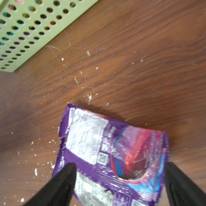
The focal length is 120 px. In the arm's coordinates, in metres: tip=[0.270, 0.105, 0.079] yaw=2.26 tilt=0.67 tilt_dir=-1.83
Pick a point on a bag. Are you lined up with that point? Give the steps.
Bag: at (105, 146)
Going straight down, the gripper lands at: (129, 152)
Offset right in the image ≈ -0.031 m
Offset up in the image ≈ 0.003 m
Image right, in the arm's axes = (cos(yaw), sin(yaw)) = (cos(2.26), sin(2.26)) = (-0.636, 0.772)
Image up, in the arm's axes = (-sin(yaw), cos(yaw)) = (-0.772, -0.636)
Move = offset right * image right + offset up * image up = -0.031 * (-0.636, 0.772) + 0.003 * (-0.772, -0.636) = (0.017, -0.026) m
Goal = tip + move = (0.270, 0.105) + (0.017, -0.026) = (0.287, 0.079) m
Distance to move = sqrt(0.017^2 + (-0.026)^2) = 0.031 m
Lined up (within 0.02 m)? 0.031 >= 0.02, so no
